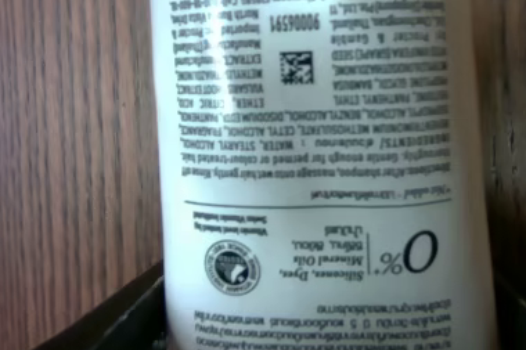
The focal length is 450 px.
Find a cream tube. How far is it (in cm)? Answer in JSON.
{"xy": [327, 234], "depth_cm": 6.0}
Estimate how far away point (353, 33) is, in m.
0.06
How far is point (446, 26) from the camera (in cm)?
6.5
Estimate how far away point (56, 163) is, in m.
0.12
